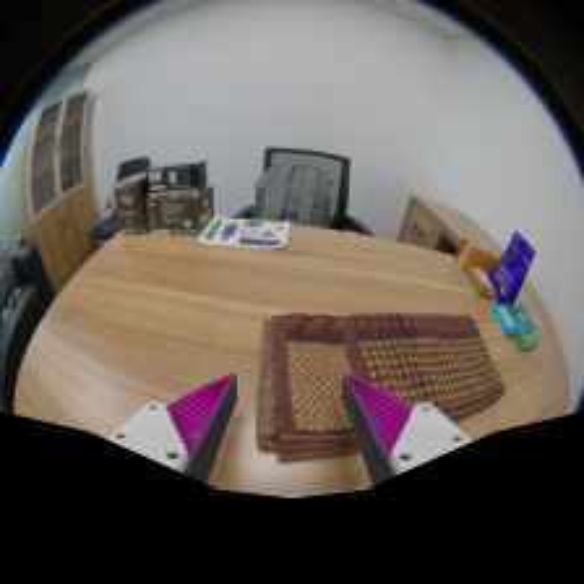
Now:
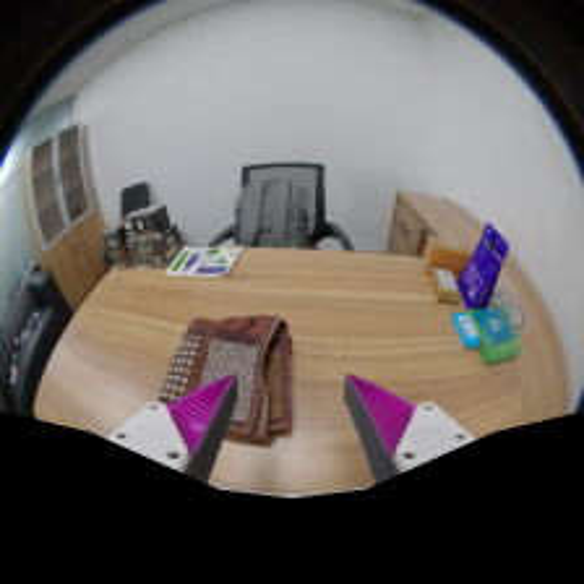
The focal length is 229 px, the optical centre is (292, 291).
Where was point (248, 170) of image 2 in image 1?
[272, 152]
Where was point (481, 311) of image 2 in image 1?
[510, 306]
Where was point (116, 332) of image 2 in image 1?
[131, 309]
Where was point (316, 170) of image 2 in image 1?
[342, 163]
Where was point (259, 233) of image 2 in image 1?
[282, 216]
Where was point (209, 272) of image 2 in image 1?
[257, 244]
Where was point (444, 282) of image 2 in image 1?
[482, 279]
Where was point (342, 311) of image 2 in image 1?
[415, 296]
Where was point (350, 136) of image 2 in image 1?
[368, 137]
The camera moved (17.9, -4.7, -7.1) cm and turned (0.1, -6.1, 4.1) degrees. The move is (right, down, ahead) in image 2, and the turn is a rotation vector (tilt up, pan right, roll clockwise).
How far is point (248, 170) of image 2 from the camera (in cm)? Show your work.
Match in image 1: (272, 152)
Lens distortion: too large to triangulate
Depth ≈ 101.9 cm
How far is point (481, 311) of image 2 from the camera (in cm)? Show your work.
Match in image 1: (510, 306)
Lens distortion: too large to triangulate
Depth ≈ 38.1 cm
